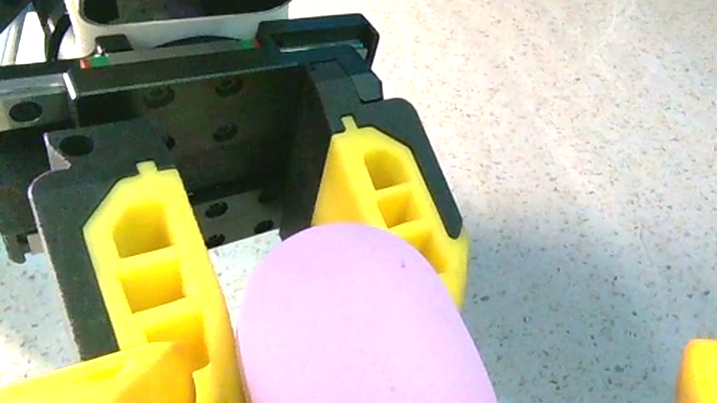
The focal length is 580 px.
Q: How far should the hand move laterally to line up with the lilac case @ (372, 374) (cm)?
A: 1.0 left
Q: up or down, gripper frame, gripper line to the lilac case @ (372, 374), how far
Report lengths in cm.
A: 0.3 down
